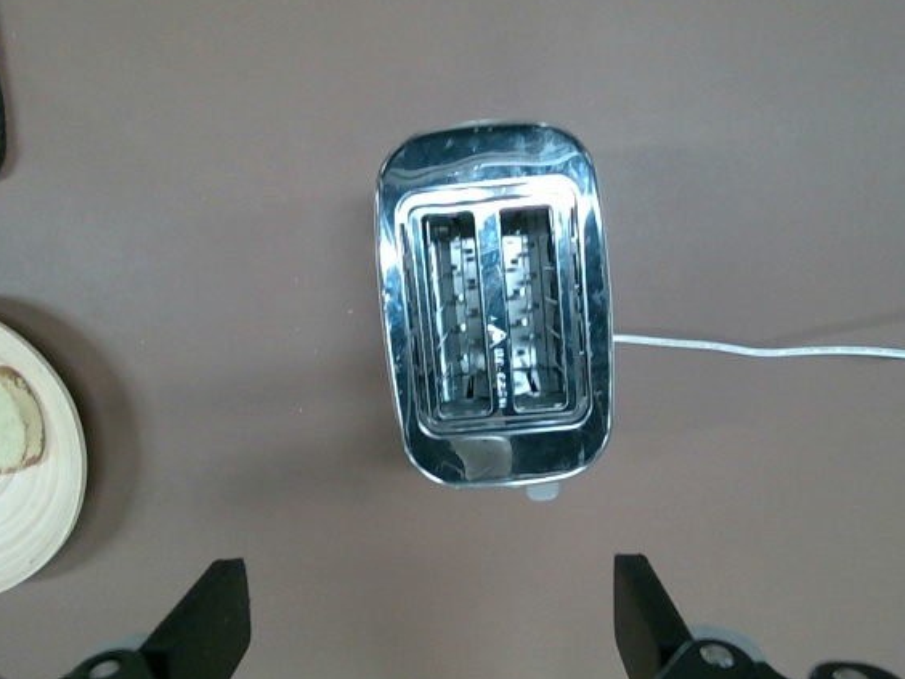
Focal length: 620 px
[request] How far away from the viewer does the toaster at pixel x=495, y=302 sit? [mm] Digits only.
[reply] 424
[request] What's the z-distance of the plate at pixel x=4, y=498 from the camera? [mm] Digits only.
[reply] 619
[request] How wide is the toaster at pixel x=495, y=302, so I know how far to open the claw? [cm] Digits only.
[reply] 15.4
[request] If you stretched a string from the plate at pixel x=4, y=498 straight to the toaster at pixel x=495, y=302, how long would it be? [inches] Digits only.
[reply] 21.9
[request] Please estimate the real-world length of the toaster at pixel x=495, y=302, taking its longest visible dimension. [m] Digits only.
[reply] 0.244
